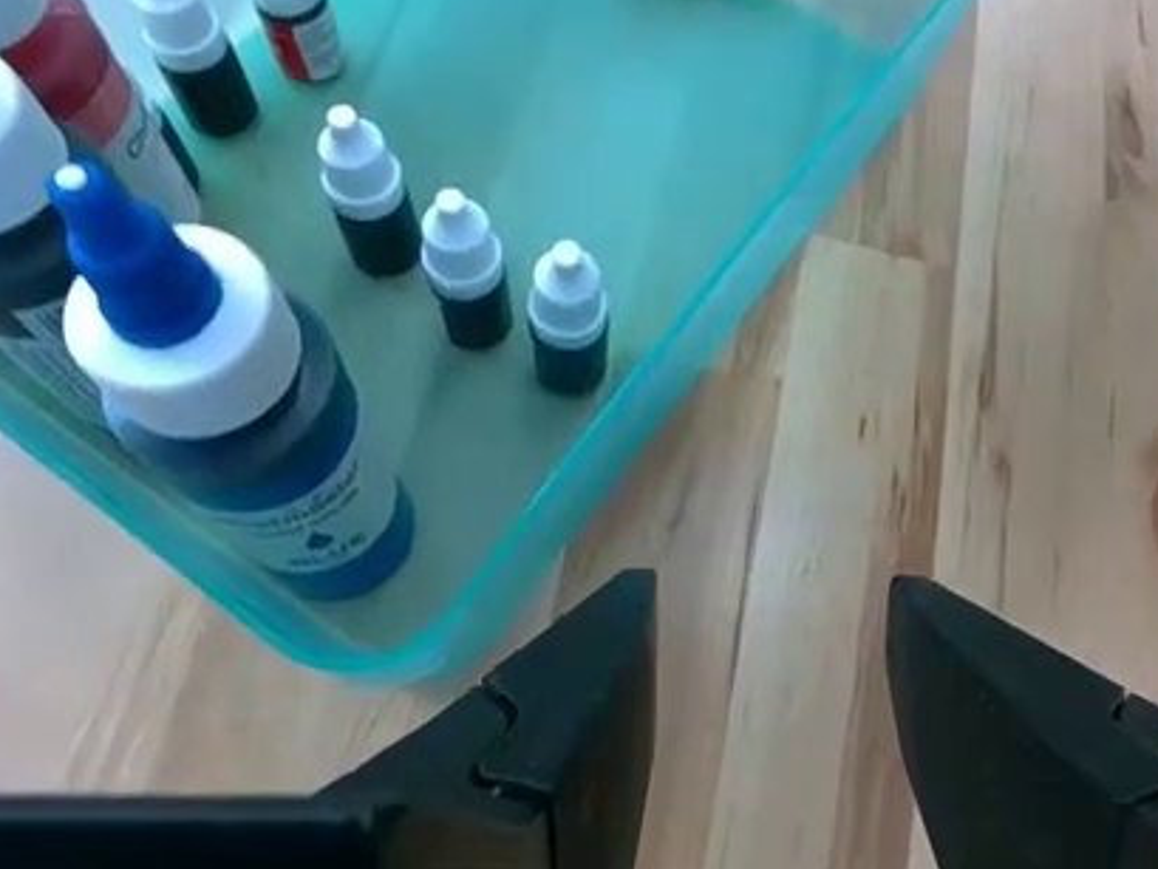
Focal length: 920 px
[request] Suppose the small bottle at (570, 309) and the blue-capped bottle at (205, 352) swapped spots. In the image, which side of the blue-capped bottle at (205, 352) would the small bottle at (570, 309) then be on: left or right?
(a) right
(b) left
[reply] b
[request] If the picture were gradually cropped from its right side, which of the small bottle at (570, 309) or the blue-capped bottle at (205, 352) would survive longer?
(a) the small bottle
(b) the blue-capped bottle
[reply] b
